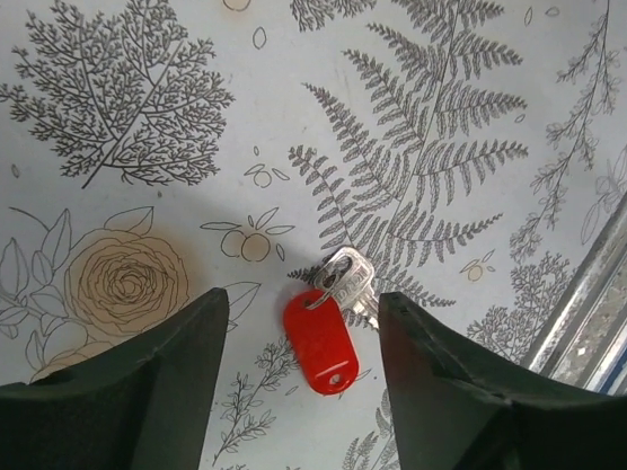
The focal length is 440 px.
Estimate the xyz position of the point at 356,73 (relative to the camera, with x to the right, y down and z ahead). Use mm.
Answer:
(15, -56, 154)

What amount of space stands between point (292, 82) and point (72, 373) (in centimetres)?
11.0

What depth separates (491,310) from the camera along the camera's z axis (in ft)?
0.657

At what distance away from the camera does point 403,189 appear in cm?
17.1

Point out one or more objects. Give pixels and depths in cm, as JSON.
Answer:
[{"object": "red-tagged key", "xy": [323, 342], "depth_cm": 16.8}]

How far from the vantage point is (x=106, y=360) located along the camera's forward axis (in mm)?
84

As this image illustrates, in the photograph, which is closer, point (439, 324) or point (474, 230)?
point (439, 324)

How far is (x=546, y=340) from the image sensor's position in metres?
0.218

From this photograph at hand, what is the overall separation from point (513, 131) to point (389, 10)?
73mm

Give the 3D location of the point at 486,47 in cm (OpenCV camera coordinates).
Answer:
(6.7, -7.2, 16.9)

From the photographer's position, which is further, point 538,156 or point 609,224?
point 609,224

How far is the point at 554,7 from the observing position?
0.576 ft

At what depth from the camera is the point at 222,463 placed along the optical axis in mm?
171

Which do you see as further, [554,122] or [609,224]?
[609,224]

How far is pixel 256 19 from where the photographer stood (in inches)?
5.48

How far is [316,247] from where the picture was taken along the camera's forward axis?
6.44 inches

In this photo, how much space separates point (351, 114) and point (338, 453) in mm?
143

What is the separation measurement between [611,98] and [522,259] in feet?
0.270
